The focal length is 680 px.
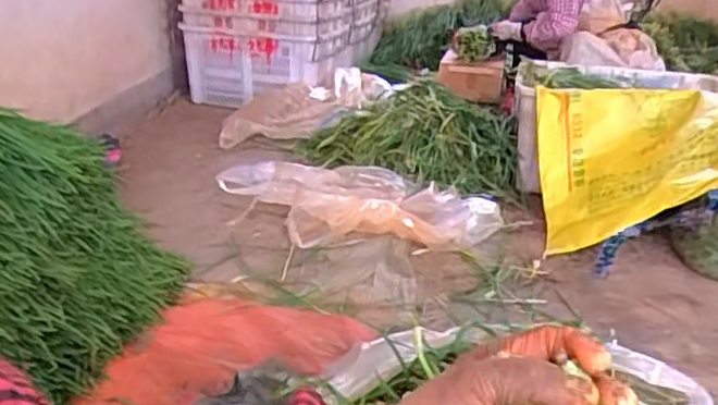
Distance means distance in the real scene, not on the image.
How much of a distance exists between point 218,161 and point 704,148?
57.22 inches

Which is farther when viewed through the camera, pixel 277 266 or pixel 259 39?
pixel 259 39

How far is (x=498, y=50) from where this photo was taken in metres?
2.58

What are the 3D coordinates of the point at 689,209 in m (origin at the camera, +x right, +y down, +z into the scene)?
(0.847, 0.018, 1.738)

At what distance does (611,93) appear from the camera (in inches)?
76.05

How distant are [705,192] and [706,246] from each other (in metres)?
0.15

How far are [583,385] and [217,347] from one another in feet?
3.74

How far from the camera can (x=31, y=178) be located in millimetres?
1170

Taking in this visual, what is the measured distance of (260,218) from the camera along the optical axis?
1922 mm

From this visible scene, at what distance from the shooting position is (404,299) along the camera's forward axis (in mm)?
1556

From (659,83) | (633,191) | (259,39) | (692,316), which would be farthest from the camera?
(259,39)

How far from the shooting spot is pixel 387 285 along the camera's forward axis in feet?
5.32

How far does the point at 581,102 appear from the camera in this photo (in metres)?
1.96

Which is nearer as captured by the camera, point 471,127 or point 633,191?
point 633,191

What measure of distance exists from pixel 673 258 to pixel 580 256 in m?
0.25

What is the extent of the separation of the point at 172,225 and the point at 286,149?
58.9cm

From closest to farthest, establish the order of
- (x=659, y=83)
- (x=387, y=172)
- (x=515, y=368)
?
(x=515, y=368) < (x=387, y=172) < (x=659, y=83)

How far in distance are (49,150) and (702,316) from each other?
1.45 metres

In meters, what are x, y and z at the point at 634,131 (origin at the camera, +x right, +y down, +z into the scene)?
(0.781, -0.202, 1.918)

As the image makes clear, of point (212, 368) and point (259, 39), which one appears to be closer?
point (212, 368)

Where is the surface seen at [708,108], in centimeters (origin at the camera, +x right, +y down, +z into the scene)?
(94.1, -25.3, 182.2)

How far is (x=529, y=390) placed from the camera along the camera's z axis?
0.32 m

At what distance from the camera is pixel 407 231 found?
1.80 m
